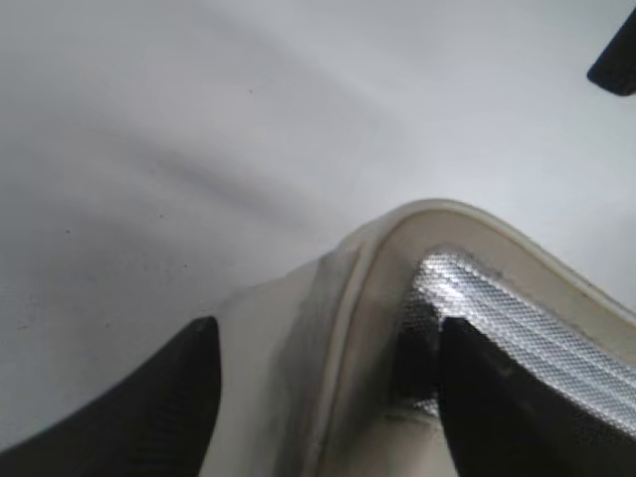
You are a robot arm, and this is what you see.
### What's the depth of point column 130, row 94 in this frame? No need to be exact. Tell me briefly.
Depth: 259 mm.

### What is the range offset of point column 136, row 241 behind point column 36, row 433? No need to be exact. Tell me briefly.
Around 32 mm, I think.

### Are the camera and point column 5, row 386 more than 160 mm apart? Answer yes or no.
yes

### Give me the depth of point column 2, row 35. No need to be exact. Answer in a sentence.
It's 246 mm away.

